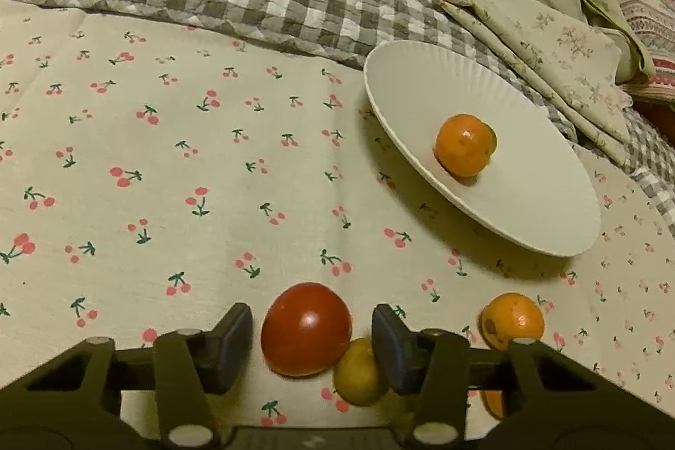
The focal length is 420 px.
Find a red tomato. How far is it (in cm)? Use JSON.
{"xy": [307, 327], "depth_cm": 14.7}
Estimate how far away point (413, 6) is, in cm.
34.7
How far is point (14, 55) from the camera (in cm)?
21.6
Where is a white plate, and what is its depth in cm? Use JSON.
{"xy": [533, 194], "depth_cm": 29.7}
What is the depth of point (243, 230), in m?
0.198
